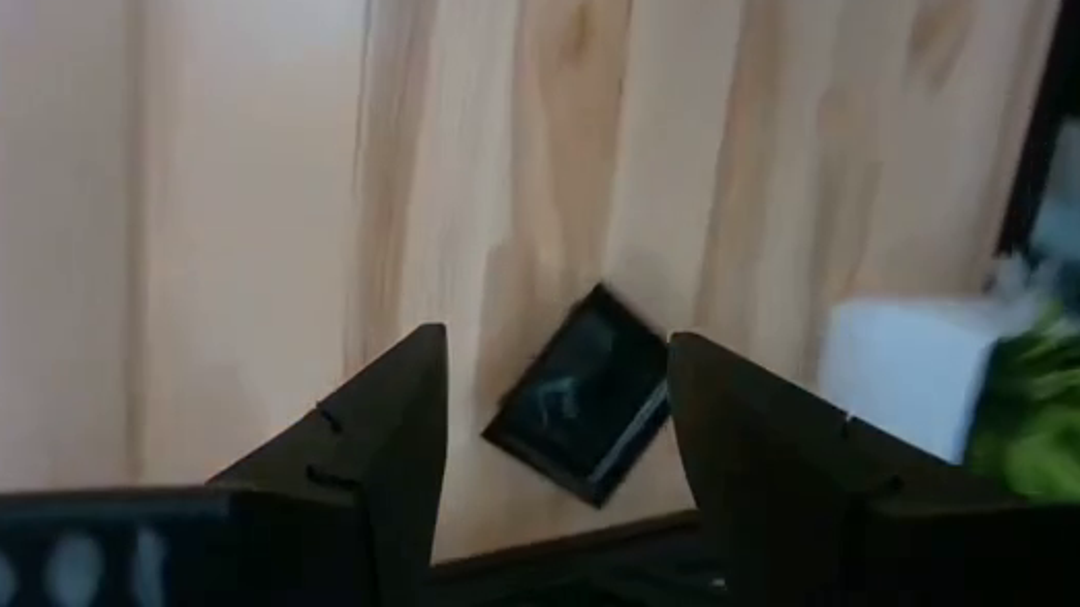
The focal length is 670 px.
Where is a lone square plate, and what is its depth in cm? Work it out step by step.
Location: (579, 395)
Endpoints: (537, 471), (648, 327)
Span in pixels = √((648 - 537)² + (471 - 327)²) = 182 px
Physical span ≈ 6.4 cm
Depth = focal length × physical span / span in pixels = 670 × 6.4 / 182 = 23.6 cm
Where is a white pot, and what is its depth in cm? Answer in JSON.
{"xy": [895, 378], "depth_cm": 24.8}
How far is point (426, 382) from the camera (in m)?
0.08
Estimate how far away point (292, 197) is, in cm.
18.4
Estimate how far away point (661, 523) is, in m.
0.27
